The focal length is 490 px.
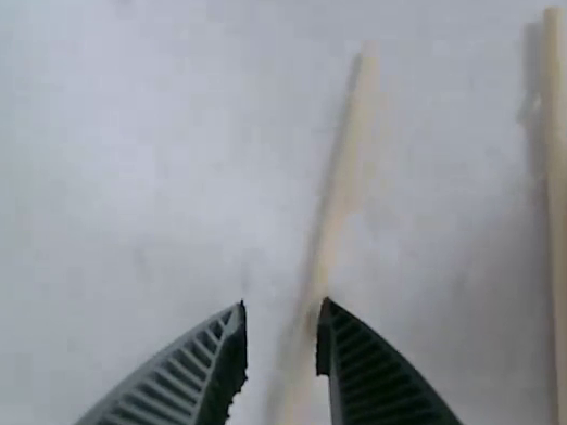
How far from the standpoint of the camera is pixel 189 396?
9.3cm

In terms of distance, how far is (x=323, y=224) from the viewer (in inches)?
5.47

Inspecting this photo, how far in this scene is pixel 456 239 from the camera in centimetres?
13.6

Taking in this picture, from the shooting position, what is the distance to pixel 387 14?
5.37 inches

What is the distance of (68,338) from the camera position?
0.480ft

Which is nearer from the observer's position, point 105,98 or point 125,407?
point 125,407

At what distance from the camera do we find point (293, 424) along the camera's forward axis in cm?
14.2

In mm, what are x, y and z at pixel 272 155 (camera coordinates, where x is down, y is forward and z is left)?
(-16, 140, 3)

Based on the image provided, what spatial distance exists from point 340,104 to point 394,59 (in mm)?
19

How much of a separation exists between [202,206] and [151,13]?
56 millimetres

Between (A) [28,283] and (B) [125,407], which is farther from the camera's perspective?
(A) [28,283]

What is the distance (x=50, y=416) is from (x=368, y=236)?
111mm

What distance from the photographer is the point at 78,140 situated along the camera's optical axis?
144mm

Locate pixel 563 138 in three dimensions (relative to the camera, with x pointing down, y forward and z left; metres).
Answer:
(-0.020, 0.133, -0.074)

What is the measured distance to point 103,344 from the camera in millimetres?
145

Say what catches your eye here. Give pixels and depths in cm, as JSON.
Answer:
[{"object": "blurred chopstick", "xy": [332, 220], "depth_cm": 13.9}]

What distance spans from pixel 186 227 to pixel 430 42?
0.09 metres
